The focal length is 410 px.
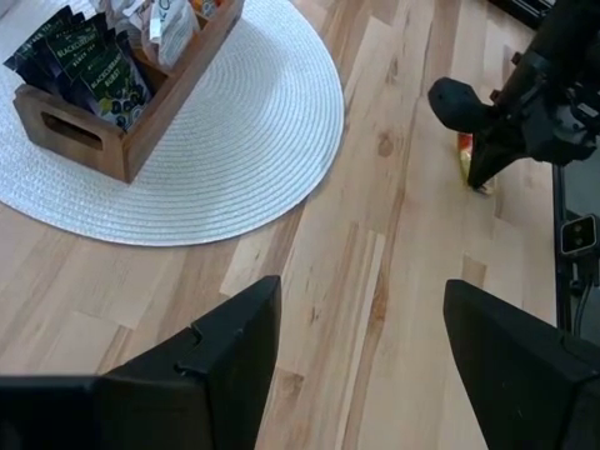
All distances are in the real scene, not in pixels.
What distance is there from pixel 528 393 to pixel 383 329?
1.009 ft

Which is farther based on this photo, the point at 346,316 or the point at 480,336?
the point at 346,316

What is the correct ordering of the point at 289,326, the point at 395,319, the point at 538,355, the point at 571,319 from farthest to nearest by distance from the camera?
the point at 571,319 → the point at 395,319 → the point at 289,326 → the point at 538,355

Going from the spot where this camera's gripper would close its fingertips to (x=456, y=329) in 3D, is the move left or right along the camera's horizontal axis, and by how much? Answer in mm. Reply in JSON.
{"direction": "right", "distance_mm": 18}

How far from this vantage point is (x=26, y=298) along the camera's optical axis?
29.3 cm

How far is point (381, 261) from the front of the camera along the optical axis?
394 millimetres

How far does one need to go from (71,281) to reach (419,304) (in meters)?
0.29

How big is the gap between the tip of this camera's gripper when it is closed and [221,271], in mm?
248

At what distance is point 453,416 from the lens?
0.35 metres

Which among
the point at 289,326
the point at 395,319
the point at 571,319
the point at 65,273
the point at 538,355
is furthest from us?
the point at 571,319

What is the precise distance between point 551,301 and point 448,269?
0.15 m

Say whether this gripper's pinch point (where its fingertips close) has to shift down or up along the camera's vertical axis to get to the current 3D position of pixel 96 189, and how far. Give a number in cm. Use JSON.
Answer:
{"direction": "up", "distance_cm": 4.8}

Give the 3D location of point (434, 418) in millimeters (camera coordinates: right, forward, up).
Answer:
(119, 347, -171)

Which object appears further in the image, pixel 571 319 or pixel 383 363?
pixel 571 319

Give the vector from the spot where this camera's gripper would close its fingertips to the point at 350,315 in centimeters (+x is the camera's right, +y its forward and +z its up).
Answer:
(2.6, 25.3, -6.2)

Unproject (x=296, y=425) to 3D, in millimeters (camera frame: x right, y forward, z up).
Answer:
(-2, 312, -155)

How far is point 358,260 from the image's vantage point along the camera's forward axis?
15.18 inches

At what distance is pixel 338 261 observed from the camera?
0.38m

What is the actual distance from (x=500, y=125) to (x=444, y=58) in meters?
0.21

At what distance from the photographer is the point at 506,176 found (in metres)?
0.51

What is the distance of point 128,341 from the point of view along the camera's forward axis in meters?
0.30

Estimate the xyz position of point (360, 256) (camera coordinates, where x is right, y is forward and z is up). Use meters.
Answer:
(0.059, 0.388, -0.031)

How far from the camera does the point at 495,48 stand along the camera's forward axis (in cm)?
62.3

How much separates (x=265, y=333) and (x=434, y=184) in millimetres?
411

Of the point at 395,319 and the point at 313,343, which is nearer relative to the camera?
the point at 313,343

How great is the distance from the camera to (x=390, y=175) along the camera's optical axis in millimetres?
442

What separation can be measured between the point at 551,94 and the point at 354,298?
0.870ft
